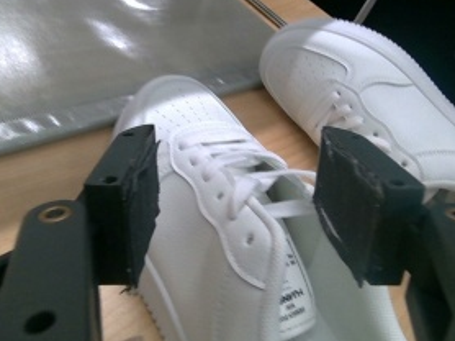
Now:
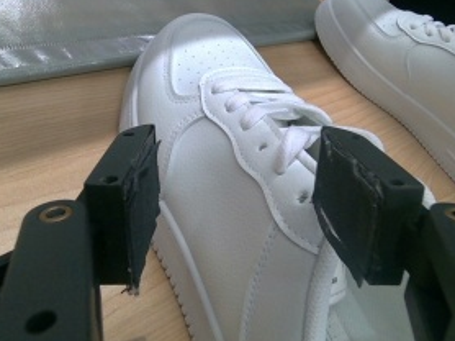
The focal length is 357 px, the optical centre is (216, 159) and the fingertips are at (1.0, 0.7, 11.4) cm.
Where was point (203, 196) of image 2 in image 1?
[174, 243]
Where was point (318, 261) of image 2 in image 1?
[264, 294]
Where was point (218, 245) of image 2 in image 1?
[189, 285]
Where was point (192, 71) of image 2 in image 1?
[163, 129]
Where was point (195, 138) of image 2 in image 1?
[166, 191]
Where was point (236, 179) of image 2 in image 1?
[199, 226]
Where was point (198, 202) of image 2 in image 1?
[171, 248]
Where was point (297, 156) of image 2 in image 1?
[246, 202]
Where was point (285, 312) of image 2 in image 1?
out of view
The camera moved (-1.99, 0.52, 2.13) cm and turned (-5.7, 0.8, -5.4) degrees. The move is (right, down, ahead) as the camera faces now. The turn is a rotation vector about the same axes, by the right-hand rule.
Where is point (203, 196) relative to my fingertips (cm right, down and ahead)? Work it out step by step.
In image 1: (174, 243)
Lens distortion: small
Without the rotation = (174, 243) rotated by (5.7, -0.8, 5.4) degrees = (164, 202)
Disparity in x = 164 − 203 = -39 px
Pixels from centre = 164 − 216 = -52 px
Depth = (focal length × move right − pixels from centre × move ahead) / disparity = (357 × (-1.99) − (-52) × 2.13) / (-39) = (-710.43 − (-110.76)) / (-39) = -599.67 / (-39) = 15.4 cm
Right of the camera = (x − centre x) × depth / focal length = (203 − 216) × 15.4 / 357 = -0.6 cm
Down from the camera = (y − centre y) × depth / focal length = (196 − 159) × 15.4 / 357 = 1.6 cm
Offset = (right, down, depth) − fingertips = (-0.6, 1.6, 15.4) − (1.0, 0.7, 11.4) = (-1.6, 0.9, 4.0) cm
Would the fingertips close on that exact spot? no
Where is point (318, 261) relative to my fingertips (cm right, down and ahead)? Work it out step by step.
In image 1: (264, 294)
Lens distortion: small
Without the rotation = (264, 294) rotated by (5.7, -0.8, 5.4) degrees = (247, 258)
Disparity in x = 247 − 318 = -71 px
Pixels from centre = 247 − 216 = 31 px
Depth = (focal length × move right − pixels from centre × move ahead) / disparity = (357 × (-1.99) − 31 × 2.13) / (-71) = (-710.43 − 66.03) / (-71) = -776.46 / (-71) = 10.9 cm
Right of the camera = (x − centre x) × depth / focal length = (318 − 216) × 10.9 / 357 = 3.1 cm
Down from the camera = (y − centre y) × depth / focal length = (261 − 159) × 10.9 / 357 = 3.1 cm
Offset = (right, down, depth) − fingertips = (3.1, 3.1, 10.9) − (1.0, 0.7, 11.4) = (2.1, 2.4, -0.5) cm
Would the fingertips close on that exact spot? no
